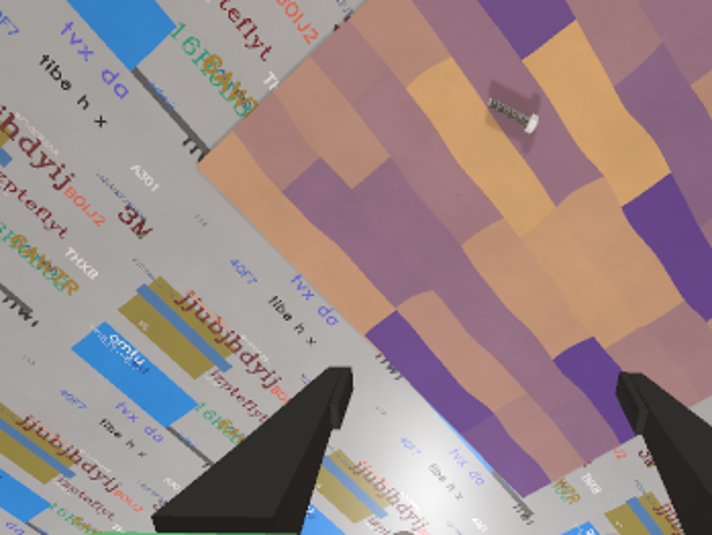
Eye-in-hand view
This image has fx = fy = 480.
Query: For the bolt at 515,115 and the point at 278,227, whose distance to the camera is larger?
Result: The point at 278,227.
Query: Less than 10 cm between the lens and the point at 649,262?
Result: Nope.
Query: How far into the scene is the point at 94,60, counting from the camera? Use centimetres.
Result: 32.8 cm.
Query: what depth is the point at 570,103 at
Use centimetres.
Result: 26.7 cm.
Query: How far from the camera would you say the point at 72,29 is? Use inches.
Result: 12.8 in.
